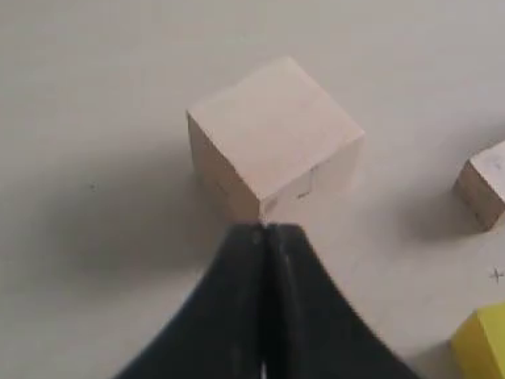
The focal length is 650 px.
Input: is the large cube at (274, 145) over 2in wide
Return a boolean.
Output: True
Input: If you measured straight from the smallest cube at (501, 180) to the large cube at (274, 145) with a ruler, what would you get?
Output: ~6.0in
